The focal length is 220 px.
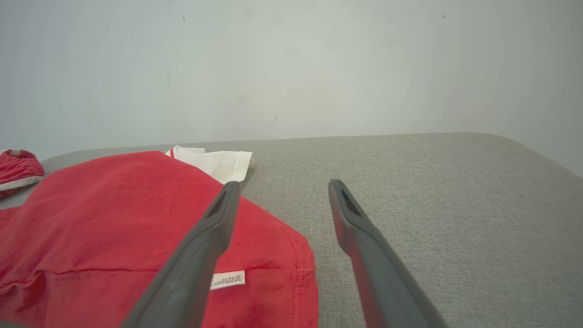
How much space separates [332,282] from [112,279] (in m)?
0.167

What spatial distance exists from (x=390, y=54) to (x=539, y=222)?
442 millimetres

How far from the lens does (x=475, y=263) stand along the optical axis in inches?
7.23

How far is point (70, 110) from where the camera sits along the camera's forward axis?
0.656 m

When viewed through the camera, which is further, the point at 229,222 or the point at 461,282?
the point at 461,282

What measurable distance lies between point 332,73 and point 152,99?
19.54 inches

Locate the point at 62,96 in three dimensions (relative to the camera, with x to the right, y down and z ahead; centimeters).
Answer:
(-70.2, -26.0, 63.4)

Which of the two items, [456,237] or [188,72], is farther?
[188,72]

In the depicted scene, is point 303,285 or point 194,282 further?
point 303,285

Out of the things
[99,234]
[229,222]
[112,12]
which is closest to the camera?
[229,222]

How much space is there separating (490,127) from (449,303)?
593 millimetres

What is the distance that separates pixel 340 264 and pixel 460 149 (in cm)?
30.8

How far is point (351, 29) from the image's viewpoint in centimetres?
48.6

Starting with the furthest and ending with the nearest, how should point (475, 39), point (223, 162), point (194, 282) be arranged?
point (475, 39) > point (223, 162) > point (194, 282)

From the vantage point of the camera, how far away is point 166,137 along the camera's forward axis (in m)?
0.669

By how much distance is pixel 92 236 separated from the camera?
0.169 meters

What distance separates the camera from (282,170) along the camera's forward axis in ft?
1.070

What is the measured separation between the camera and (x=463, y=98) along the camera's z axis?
1.725ft

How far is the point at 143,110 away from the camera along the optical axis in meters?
0.634

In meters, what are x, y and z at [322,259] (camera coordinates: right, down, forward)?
(0.026, 0.070, 0.199)

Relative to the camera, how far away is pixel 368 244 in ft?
0.251

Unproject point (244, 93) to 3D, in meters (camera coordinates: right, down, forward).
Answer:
(-0.128, -0.232, 0.582)

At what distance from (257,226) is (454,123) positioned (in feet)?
1.969
